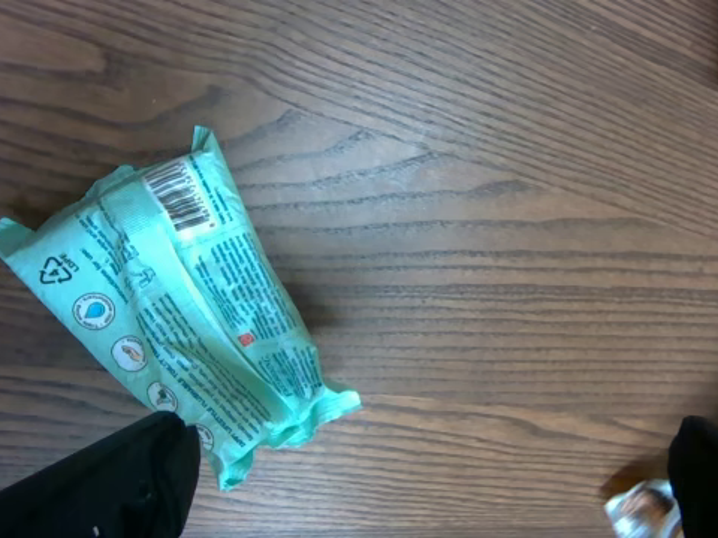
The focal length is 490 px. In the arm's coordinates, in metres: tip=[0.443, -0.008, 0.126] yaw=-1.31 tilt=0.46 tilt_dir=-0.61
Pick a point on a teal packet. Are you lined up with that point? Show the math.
Teal packet: at (142, 263)
Going straight down, the gripper lands at: (313, 298)
Offset right in the picture ≈ -0.061 m
Offset up in the picture ≈ 0.023 m
Picture right, in the arm's axes = (cos(yaw), sin(yaw)) = (cos(-1.31), sin(-1.31)) = (0.258, -0.966)
Picture up, in the arm's axes = (-sin(yaw), cos(yaw)) = (0.966, 0.258)
Move = offset right × picture right + offset up × picture up = -0.061 × (0.258, -0.966) + 0.023 × (0.966, 0.258) = (0.006, 0.065) m
Target = tip + move = (0.443, -0.008) + (0.006, 0.065) = (0.449, 0.057) m
Distance to move = √(0.006² + 0.065²) = 0.065 m
Lined up (within 0.02 m)? 0.065 ≥ 0.02, so no
